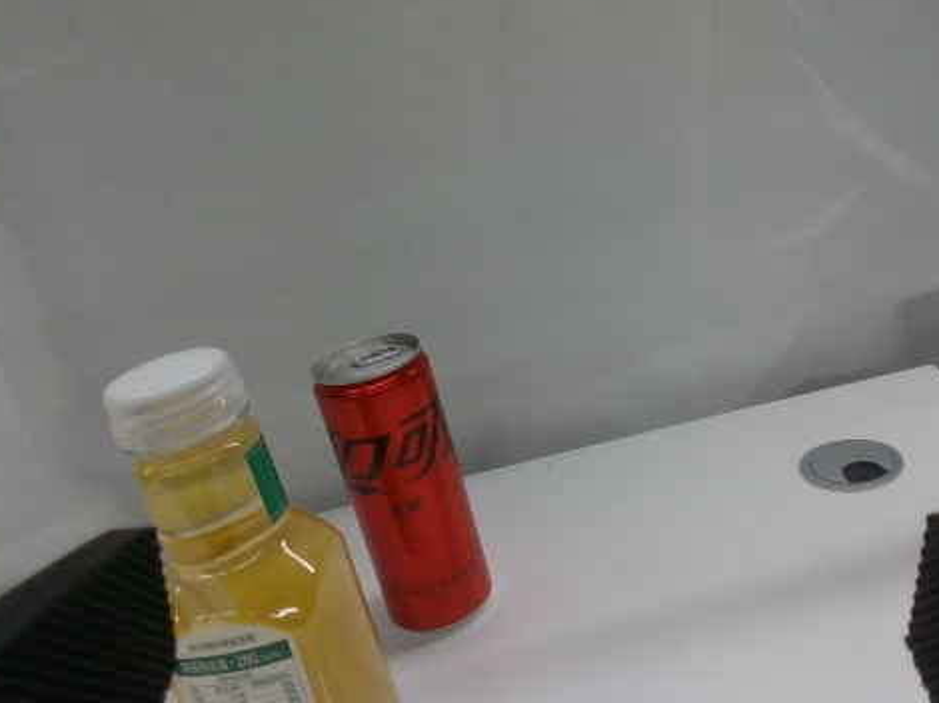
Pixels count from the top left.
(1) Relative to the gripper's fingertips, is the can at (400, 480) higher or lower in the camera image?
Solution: Higher
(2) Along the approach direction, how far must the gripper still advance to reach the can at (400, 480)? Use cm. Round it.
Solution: 28 cm
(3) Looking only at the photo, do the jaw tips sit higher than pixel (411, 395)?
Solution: No
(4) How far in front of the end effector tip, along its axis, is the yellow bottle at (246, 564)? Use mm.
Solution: 145 mm
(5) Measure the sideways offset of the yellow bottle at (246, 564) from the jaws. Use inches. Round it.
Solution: Left 4 in
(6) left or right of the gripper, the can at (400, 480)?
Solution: Left
